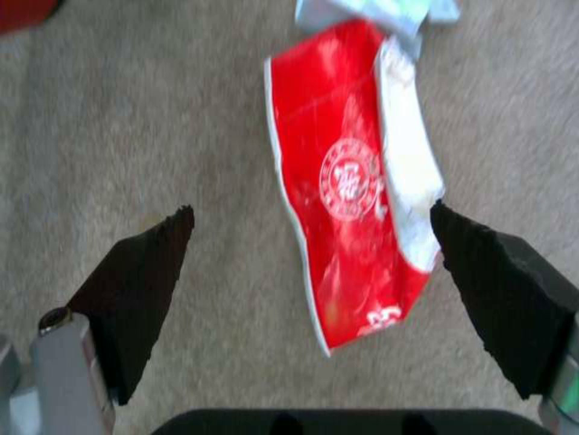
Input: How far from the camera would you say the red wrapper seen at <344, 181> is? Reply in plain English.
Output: The red wrapper seen at <344, 181> has a depth from the camera of 0.187 m.
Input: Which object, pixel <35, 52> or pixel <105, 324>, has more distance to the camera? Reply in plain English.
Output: From the camera's viewpoint, the farther of pixel <35, 52> and pixel <105, 324> is pixel <35, 52>.
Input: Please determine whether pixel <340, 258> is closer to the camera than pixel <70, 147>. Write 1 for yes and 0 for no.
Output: 1
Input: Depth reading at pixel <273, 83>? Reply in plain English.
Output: Looking through the camera, pixel <273, 83> is about 0.209 m away.
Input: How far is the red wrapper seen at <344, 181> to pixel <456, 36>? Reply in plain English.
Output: The Euclidean distance from the red wrapper seen at <344, 181> to pixel <456, 36> measures 0.108 m.
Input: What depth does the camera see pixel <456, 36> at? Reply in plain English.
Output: The camera depth at pixel <456, 36> is 0.196 m.
